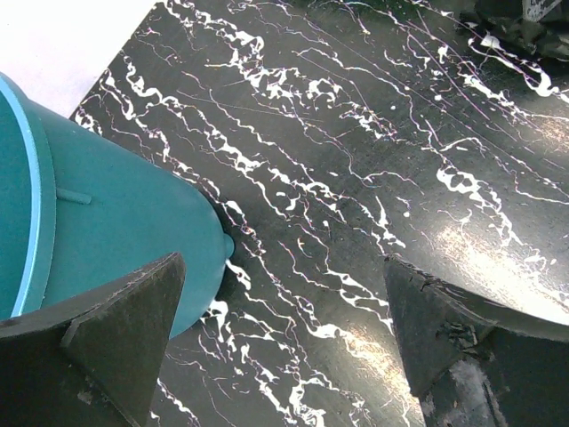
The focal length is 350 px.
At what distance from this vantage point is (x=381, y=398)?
0.362 metres

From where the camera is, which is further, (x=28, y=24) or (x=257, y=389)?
(x=28, y=24)

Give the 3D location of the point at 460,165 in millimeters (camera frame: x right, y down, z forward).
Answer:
(187, -55, 370)

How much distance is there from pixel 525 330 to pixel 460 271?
0.322 metres

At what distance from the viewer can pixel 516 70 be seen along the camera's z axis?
36.5cm

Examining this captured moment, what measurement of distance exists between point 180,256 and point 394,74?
361 millimetres

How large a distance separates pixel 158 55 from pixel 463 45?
0.423 meters

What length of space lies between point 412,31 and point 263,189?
259mm

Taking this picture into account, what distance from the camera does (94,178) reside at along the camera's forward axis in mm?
224

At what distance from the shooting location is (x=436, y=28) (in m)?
0.398

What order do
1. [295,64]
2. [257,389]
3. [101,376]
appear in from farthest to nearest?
[295,64]
[257,389]
[101,376]

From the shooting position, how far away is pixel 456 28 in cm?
39.1

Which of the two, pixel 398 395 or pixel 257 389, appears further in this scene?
pixel 257 389

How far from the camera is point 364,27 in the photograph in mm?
427

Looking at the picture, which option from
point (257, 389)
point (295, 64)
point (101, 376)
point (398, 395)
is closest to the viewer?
point (101, 376)

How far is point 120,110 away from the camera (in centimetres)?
53.6

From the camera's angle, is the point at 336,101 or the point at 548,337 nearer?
the point at 548,337

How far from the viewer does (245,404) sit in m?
0.407

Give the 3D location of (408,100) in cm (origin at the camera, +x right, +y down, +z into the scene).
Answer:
(14.1, -13.3, 39.7)

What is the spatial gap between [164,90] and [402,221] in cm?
38.7

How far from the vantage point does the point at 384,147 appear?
15.68 inches

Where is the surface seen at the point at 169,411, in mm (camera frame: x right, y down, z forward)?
(-148, 247, 437)

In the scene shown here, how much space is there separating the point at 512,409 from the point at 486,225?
33.0 centimetres
